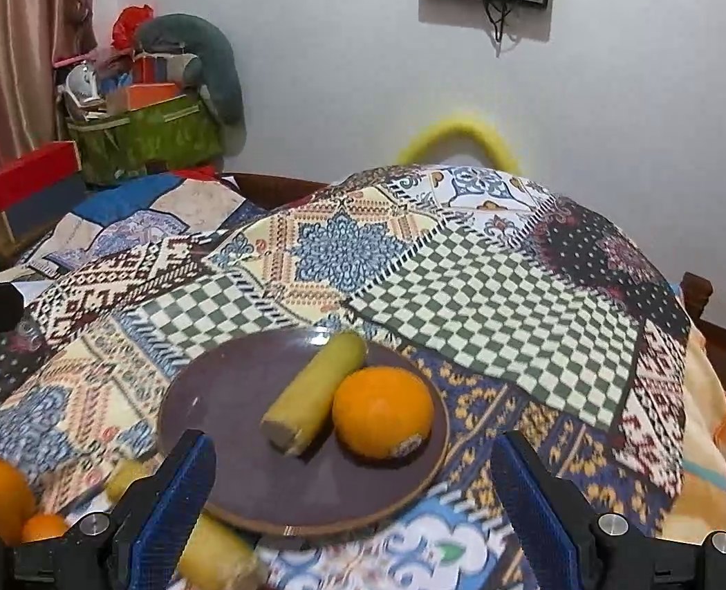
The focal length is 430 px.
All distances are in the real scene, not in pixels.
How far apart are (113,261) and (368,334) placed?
11.64 inches

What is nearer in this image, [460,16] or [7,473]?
[7,473]

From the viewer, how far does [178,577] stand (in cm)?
18.2

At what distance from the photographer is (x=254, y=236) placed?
476mm

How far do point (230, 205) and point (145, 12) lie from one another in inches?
52.09

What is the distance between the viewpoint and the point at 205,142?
1.58 metres

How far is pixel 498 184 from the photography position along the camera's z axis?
57.4cm

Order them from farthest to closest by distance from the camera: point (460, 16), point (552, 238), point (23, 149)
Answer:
point (23, 149) → point (460, 16) → point (552, 238)

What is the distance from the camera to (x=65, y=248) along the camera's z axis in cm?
78.7

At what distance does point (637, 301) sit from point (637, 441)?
0.762 feet

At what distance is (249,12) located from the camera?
1.33 metres

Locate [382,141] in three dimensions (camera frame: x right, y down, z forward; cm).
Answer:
(6.9, -54.3, 144.6)

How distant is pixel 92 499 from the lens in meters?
0.21

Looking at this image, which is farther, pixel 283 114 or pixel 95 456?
pixel 283 114

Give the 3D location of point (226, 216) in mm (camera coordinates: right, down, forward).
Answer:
(-311, -183, 939)

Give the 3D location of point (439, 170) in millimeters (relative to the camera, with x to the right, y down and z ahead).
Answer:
(108, -177, 584)

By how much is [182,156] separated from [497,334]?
4.885ft

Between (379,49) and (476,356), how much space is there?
126.0 cm

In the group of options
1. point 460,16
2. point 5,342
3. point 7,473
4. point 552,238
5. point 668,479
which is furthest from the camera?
point 460,16

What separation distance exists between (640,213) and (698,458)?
119.2cm

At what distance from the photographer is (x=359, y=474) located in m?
0.24

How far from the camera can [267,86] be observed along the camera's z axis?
1.49 meters
